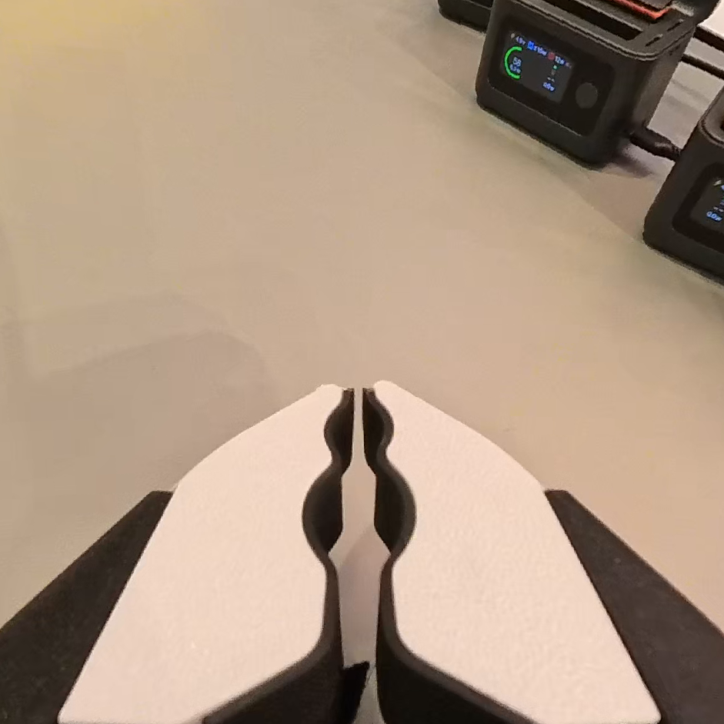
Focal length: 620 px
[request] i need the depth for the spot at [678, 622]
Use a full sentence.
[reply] The range from the camera to the spot at [678, 622] is 71 mm.
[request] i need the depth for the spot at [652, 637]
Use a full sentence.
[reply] The range from the camera to the spot at [652, 637] is 69 mm.
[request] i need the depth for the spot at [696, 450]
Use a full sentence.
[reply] The range from the camera to the spot at [696, 450] is 200 mm.
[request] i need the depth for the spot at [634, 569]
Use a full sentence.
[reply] The range from the camera to the spot at [634, 569] is 79 mm.
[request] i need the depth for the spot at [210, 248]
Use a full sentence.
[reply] The range from the camera to the spot at [210, 248] is 243 mm.
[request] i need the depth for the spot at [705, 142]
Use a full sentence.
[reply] The range from the camera to the spot at [705, 142] is 225 mm.
